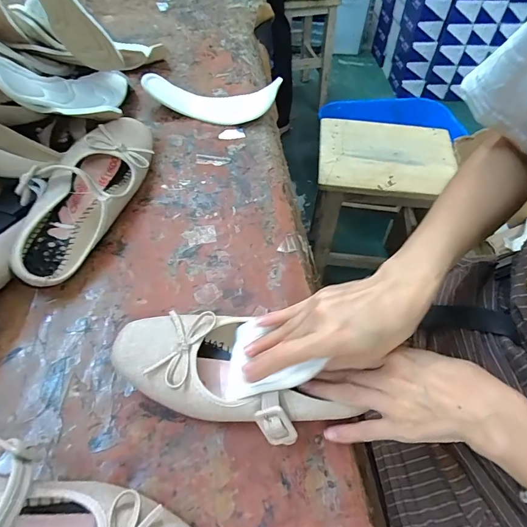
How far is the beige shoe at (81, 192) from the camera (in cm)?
42.4
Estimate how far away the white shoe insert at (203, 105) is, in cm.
56.3
